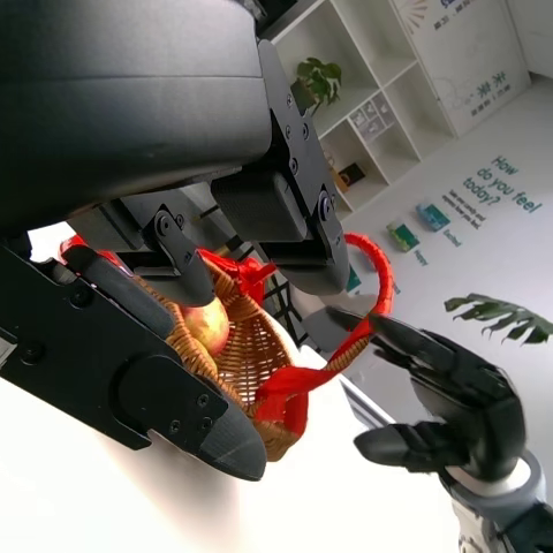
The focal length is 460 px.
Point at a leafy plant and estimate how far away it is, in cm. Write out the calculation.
Location: (320, 77)
Edges: (312, 57), (331, 103)
Apparent span = √((331 − 312)² + (103 − 57)²) = 50 px
Physical span ≈ 38.5 cm
Depth = focal length × physical span / apparent span = 460 × 38.5 / 50 = 354.2 cm
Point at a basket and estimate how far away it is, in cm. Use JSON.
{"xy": [254, 371], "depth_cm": 44.7}
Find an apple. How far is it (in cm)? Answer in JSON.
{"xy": [207, 323], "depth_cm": 37.4}
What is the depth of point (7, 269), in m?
0.078
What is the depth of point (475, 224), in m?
3.257
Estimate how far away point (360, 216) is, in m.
4.004
